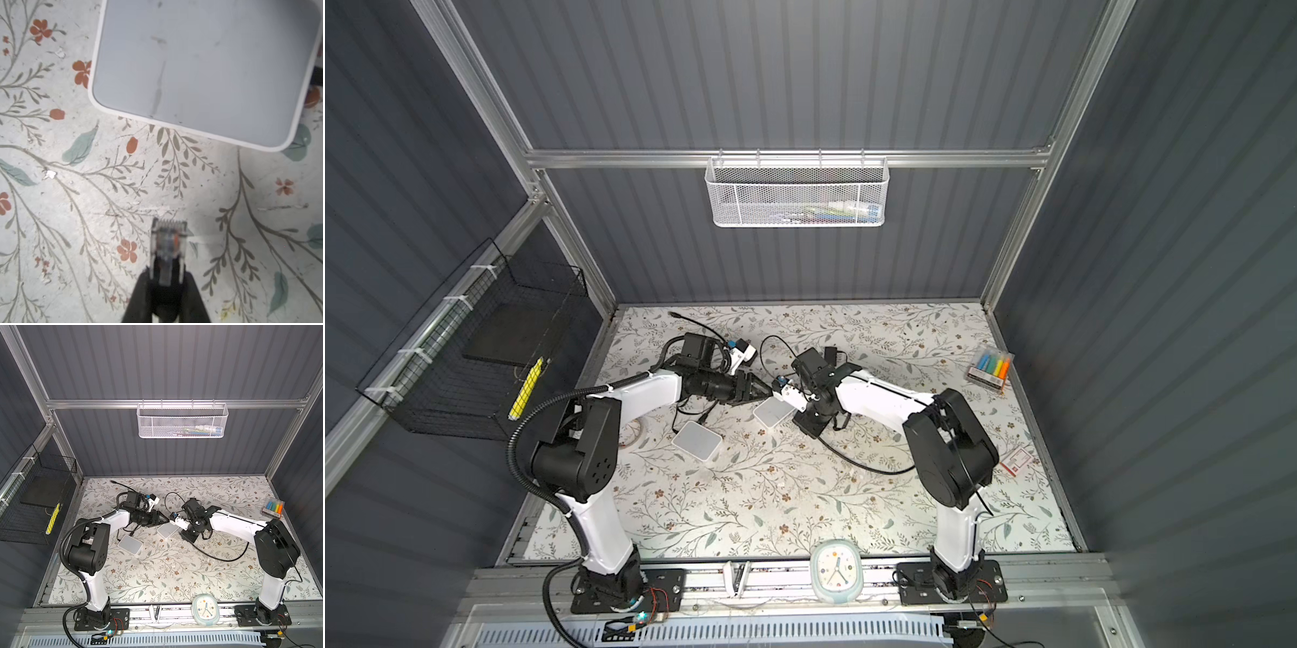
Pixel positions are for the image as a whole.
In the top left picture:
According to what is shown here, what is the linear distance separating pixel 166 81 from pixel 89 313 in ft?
0.477

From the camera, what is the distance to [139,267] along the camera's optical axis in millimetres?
142

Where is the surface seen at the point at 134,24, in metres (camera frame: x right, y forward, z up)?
(-0.013, 0.105, 0.062)

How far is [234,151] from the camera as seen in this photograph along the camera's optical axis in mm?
129

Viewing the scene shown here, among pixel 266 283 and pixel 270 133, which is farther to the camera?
pixel 266 283

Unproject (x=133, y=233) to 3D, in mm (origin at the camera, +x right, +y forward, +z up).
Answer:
(-18, 140, -42)

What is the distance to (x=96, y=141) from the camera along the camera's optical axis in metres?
0.136

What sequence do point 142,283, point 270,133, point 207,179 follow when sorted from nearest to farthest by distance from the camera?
point 142,283
point 270,133
point 207,179

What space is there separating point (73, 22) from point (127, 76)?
5.5cm

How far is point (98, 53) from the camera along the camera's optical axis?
0.109 meters

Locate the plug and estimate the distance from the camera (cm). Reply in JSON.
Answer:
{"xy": [168, 242], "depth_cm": 7.3}

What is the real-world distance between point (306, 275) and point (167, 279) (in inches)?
4.10

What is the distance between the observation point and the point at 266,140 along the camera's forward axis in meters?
0.105

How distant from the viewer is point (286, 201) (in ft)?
0.423

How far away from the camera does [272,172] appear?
0.420ft

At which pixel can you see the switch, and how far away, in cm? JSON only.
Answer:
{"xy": [203, 58], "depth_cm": 10.4}

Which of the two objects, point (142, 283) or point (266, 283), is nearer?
point (142, 283)

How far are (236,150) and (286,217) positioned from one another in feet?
0.159

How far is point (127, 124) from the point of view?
133 millimetres
